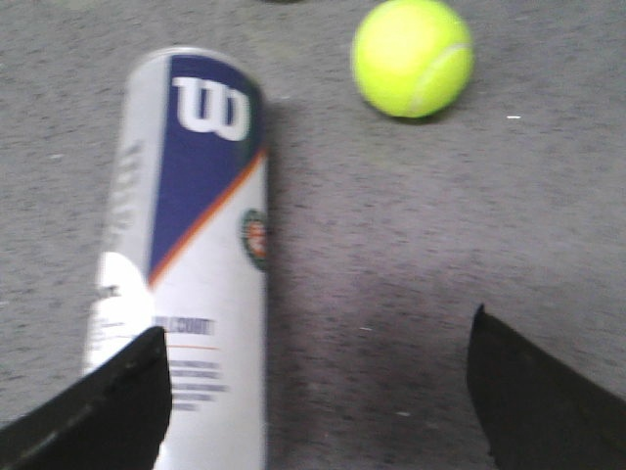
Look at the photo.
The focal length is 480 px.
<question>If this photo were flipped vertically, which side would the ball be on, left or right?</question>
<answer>right</answer>
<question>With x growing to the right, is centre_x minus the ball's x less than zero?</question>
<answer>yes</answer>
